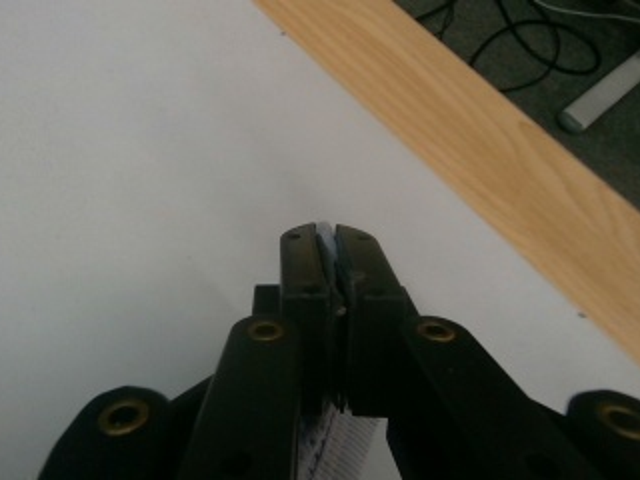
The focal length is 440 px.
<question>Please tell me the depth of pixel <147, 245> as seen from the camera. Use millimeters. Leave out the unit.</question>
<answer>173</answer>
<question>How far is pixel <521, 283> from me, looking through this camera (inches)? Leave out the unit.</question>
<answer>8.1</answer>
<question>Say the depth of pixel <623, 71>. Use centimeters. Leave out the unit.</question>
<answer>127.4</answer>
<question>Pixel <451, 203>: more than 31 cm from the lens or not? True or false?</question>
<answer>false</answer>
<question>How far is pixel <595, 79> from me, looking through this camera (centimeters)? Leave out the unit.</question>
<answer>129.4</answer>
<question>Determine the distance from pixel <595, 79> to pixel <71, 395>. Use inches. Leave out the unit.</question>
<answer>60.0</answer>
